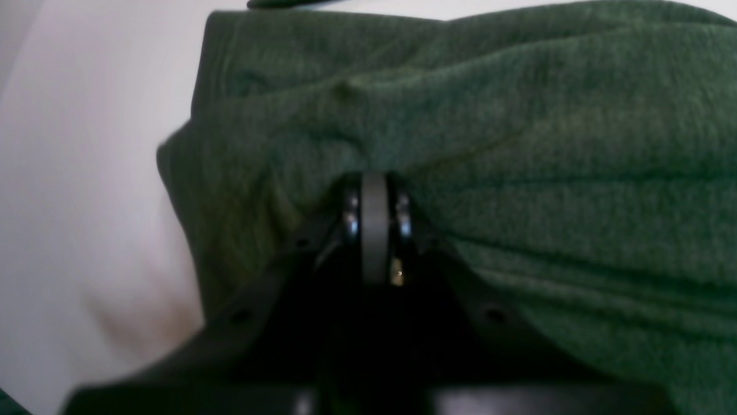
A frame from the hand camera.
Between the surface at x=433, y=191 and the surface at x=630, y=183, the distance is sixty-seven millimetres.
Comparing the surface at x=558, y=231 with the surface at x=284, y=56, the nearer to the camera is the surface at x=558, y=231.
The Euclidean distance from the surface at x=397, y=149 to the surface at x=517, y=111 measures forty-eight millimetres.
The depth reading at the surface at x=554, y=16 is one hundred thirty-two millimetres.
